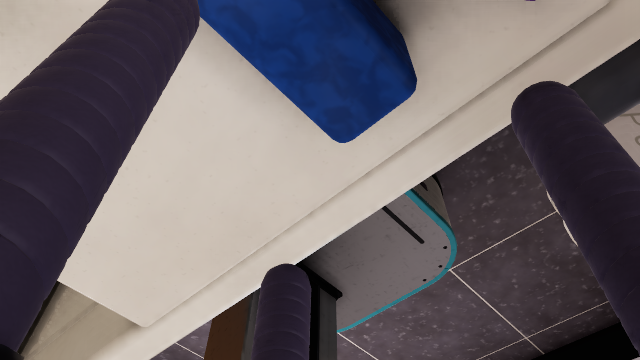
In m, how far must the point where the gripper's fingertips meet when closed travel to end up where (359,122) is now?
0.091

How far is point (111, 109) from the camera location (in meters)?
0.068

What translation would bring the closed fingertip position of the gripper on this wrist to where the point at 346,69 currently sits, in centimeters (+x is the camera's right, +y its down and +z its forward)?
(0.8, -3.6, 7.3)

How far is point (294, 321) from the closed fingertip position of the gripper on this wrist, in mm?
54

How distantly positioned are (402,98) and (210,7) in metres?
0.090

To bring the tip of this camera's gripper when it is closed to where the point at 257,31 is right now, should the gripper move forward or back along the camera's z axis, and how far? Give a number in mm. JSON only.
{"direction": "forward", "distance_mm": 63}

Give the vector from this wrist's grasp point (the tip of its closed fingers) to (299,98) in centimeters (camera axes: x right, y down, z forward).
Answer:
(-1.3, -2.5, 8.2)

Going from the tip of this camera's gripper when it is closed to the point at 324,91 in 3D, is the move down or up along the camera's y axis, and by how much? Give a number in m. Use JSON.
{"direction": "up", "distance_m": 0.028}

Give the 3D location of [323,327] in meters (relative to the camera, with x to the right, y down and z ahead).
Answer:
(0.007, 0.310, 1.048)

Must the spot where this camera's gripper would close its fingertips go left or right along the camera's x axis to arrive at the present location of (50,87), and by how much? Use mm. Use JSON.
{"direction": "left", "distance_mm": 38}

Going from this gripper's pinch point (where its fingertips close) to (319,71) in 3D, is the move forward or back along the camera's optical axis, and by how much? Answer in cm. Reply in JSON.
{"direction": "forward", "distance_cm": 7.3}

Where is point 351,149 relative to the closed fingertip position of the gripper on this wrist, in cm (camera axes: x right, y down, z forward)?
(1.6, -0.8, 17.0)

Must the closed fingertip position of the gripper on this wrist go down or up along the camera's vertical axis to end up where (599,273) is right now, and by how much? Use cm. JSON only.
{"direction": "down", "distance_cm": 2.7}

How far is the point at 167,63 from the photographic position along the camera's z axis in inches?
3.49

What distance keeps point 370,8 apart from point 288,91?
54 millimetres

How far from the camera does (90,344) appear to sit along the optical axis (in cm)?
48.2

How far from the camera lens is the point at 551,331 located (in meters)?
1.666

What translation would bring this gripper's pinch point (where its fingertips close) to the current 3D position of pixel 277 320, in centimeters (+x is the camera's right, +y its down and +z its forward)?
(-1.6, 5.2, 0.5)

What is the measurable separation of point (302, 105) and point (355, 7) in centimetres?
4.8

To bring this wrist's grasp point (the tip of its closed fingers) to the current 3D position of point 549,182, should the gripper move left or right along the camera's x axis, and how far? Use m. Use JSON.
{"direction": "right", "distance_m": 0.044}
